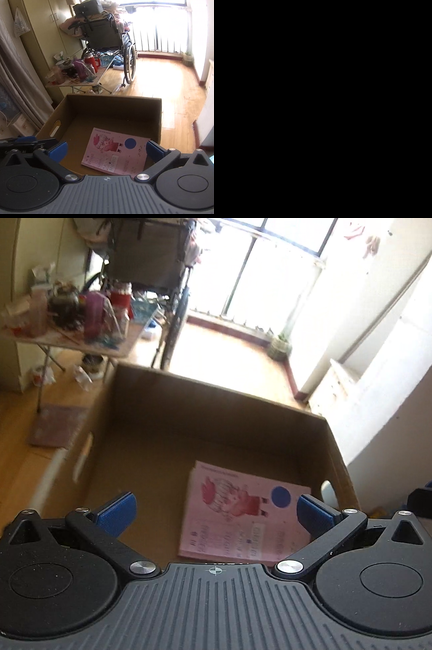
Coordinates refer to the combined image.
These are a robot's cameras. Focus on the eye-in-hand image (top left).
From the camera, how far is the wheelchair at [106, 39]?
=> 1211 mm.
At what distance from the camera does the point at [104, 49] appear?
=> 1355 mm.
Can you tell how far the folding table at [75, 82] is from the camera?
=> 973 mm.
